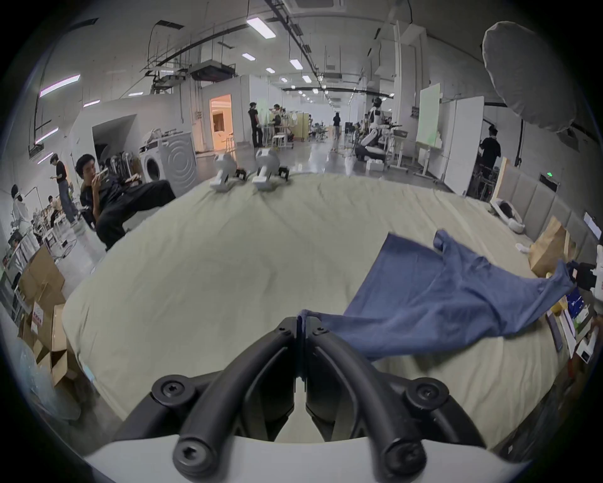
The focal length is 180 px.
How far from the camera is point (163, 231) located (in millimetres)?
477

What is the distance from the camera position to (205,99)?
16.042 ft

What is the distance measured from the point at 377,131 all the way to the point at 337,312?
14.072 feet

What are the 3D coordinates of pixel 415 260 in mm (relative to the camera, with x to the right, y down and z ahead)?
(260, 41, 355)

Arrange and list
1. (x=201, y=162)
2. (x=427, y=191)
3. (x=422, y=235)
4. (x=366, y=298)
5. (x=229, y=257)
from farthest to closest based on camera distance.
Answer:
(x=201, y=162), (x=427, y=191), (x=422, y=235), (x=229, y=257), (x=366, y=298)

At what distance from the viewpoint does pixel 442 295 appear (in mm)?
263

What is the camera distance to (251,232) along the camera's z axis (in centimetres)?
45.9

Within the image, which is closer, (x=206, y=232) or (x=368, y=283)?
(x=368, y=283)

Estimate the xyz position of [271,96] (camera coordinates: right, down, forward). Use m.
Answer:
(-1.164, -5.628, 5.305)

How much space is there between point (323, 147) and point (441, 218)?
216.08 inches

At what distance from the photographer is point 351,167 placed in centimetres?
333.0

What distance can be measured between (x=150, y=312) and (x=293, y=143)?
668.4cm

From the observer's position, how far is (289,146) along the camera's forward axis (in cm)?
530.9

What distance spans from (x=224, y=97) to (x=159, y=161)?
5.947m

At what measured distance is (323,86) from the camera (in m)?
5.126

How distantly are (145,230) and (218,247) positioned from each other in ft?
1.222

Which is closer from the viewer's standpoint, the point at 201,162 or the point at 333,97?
the point at 201,162

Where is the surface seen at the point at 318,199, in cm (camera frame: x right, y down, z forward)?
(6.2, -15.9, 64.3)

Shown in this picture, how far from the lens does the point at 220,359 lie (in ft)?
0.665

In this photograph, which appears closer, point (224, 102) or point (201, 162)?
point (201, 162)

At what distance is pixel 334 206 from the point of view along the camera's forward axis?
591 mm

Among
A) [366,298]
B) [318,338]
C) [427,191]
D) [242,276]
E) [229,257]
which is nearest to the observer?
[318,338]

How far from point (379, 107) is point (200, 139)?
21.186 feet
